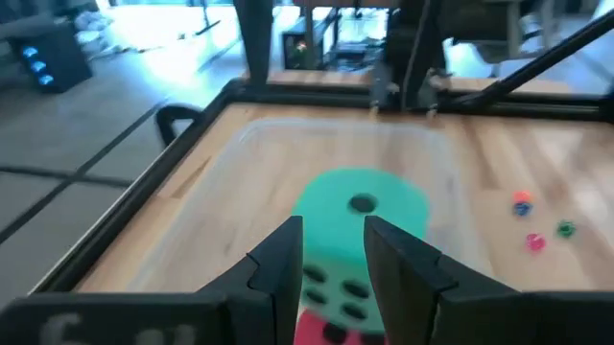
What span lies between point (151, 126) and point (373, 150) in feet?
7.508

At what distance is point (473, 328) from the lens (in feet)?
0.161

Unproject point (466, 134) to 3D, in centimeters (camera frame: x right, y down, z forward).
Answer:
(27.6, -7.1, 54.0)

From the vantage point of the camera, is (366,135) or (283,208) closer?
(283,208)

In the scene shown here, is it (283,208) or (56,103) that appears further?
(56,103)

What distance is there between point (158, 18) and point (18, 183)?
12.192 ft

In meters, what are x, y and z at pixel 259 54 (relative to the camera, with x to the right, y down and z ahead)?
(-0.027, -0.067, 0.171)

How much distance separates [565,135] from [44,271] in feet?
6.185

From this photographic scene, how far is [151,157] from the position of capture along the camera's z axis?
204.1 centimetres

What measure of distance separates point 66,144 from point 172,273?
97.88 inches

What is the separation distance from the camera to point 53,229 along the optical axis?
61.44 inches

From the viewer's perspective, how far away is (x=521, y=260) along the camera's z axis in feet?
1.119

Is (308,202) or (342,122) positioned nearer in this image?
(308,202)

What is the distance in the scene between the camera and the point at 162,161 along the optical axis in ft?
1.611

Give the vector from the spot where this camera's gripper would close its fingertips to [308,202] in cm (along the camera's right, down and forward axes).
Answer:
(-1.0, -0.2, 8.4)

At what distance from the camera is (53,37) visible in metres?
2.802

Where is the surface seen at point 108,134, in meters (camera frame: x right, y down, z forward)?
(-1.500, -0.307, 2.307)

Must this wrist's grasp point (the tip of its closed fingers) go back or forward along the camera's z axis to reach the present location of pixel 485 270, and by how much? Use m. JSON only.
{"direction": "forward", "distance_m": 0.223}

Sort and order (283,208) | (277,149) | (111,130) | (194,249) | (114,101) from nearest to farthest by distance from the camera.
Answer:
(194,249), (283,208), (277,149), (111,130), (114,101)

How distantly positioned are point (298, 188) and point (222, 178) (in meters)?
0.121

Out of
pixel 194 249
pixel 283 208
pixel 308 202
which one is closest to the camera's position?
pixel 308 202

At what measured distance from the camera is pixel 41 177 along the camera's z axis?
1.910 metres

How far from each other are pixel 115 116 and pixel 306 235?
2.887m

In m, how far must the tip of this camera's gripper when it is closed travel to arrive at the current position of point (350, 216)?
0.073

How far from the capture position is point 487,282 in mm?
62

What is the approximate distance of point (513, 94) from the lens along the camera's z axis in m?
0.605

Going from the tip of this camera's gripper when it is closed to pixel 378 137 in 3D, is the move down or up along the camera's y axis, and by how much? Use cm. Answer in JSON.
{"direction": "up", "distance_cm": 8.6}
